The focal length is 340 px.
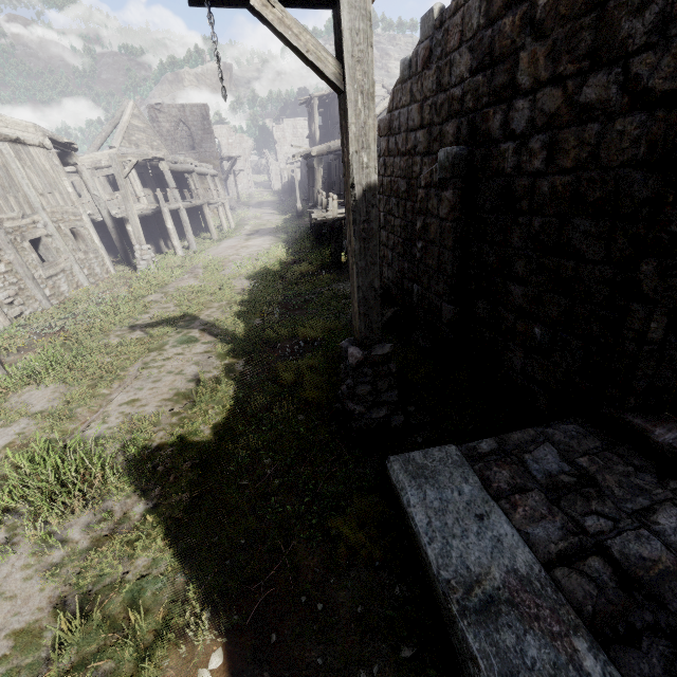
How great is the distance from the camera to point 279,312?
29.6 feet

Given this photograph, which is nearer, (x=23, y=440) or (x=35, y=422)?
(x=23, y=440)

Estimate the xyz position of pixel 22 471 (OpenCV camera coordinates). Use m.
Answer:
(-3.92, 1.65, 4.20)

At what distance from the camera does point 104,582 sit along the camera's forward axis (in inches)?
116

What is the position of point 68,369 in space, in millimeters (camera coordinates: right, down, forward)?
(-5096, 588, 6383)

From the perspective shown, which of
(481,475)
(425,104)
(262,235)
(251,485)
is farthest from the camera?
(262,235)

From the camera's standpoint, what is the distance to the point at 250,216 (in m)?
38.2

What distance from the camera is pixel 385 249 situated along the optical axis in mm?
8836

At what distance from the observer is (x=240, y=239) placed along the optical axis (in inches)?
877

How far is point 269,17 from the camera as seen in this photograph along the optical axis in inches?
111

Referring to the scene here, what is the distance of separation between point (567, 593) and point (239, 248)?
63.8 ft

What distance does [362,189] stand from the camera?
347 centimetres

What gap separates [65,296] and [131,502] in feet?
39.3

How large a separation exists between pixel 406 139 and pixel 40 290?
39.9 feet

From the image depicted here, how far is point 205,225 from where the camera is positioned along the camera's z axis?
104 feet

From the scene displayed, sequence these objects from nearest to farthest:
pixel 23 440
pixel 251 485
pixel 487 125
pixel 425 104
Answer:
pixel 251 485 < pixel 487 125 < pixel 23 440 < pixel 425 104

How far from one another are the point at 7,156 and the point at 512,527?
54.4ft

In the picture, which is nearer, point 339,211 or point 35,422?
point 35,422

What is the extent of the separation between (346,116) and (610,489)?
4.09m

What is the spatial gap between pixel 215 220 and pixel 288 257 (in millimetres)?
25242

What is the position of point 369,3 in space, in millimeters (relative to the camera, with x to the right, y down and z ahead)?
(267, -2869, 2900)

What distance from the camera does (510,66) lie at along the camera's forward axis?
3.84 metres

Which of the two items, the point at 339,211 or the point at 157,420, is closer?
the point at 157,420
